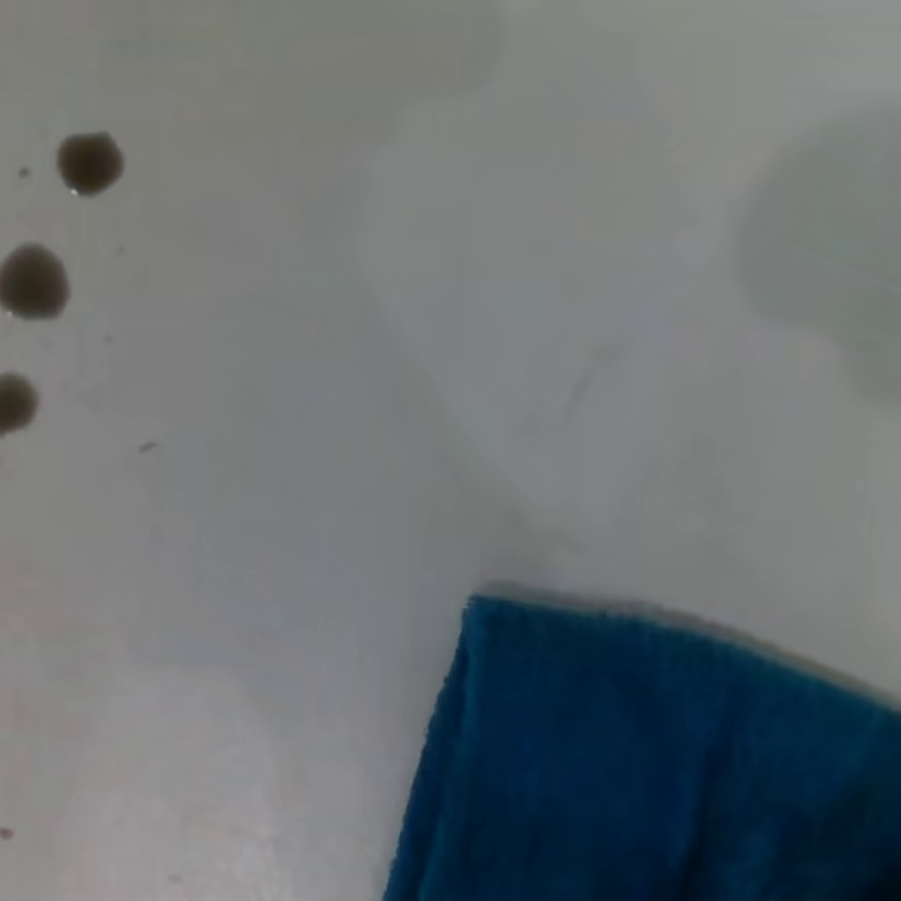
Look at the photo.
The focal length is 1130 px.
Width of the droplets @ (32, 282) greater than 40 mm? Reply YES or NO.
NO

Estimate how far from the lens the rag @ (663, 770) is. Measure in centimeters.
19.8

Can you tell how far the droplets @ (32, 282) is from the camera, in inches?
8.6

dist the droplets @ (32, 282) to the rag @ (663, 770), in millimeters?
147

